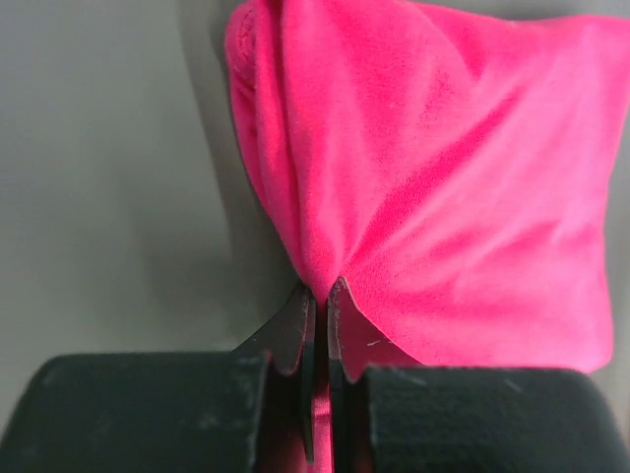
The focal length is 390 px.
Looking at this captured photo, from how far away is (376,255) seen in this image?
0.149 meters

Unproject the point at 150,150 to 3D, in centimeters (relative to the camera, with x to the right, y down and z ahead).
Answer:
(-4.9, -2.5, 11.0)

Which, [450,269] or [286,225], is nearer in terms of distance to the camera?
[286,225]

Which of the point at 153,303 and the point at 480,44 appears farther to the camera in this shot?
the point at 480,44

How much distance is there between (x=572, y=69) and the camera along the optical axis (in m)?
0.185

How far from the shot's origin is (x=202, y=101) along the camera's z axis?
11.4 centimetres

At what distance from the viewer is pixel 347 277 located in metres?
0.147

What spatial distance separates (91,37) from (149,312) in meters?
0.078

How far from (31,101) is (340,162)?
89 millimetres

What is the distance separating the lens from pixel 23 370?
105 millimetres

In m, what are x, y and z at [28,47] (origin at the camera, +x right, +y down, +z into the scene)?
(-0.069, -0.045, 0.090)

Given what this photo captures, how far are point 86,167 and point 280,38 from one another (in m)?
0.070

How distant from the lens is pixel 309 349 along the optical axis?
0.269 ft

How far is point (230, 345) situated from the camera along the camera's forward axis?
138mm

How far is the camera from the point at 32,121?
0.094 m

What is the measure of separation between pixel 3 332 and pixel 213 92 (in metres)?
0.087

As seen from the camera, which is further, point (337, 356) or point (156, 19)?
point (156, 19)

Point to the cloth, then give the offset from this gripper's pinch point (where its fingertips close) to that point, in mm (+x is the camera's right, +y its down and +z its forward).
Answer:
[443, 178], offset (50, -43, 8)
